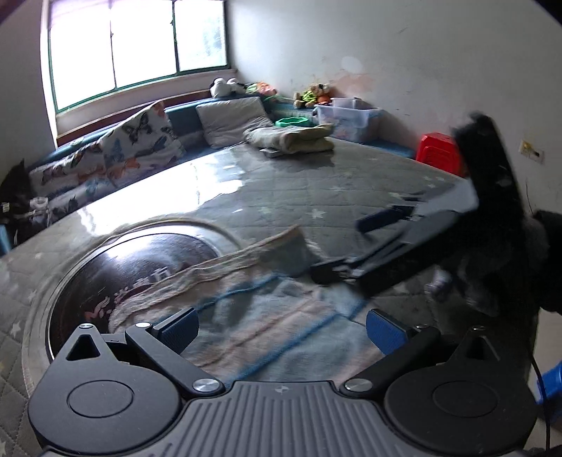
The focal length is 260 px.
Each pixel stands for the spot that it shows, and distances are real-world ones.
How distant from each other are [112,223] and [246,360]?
34.3cm

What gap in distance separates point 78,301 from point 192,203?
0.226m

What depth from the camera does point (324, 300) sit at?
18.4 centimetres

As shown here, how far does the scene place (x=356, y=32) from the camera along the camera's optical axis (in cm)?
141.2

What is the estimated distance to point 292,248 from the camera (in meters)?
0.225

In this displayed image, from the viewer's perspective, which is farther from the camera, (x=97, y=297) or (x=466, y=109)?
(x=466, y=109)

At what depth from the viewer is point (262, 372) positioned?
0.143 m

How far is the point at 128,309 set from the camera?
0.591 ft

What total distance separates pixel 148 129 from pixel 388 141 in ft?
5.677

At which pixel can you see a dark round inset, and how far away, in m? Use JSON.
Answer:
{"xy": [141, 267], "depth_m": 0.272}

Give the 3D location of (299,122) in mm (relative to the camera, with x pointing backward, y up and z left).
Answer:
(-1839, 953, -125)

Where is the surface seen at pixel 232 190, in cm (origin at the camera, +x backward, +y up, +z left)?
(-41.0, 9.1, 8.3)

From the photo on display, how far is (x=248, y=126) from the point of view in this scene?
1920 millimetres

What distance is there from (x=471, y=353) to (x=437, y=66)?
6.120 ft

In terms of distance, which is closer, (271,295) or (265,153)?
(271,295)

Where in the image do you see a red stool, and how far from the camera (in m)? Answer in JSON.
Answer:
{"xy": [439, 151], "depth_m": 1.186}

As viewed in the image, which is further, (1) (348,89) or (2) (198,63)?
(2) (198,63)

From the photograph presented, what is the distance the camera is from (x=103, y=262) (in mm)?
281

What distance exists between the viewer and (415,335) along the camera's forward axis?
88mm

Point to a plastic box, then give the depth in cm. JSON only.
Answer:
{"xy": [351, 120], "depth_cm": 159.3}
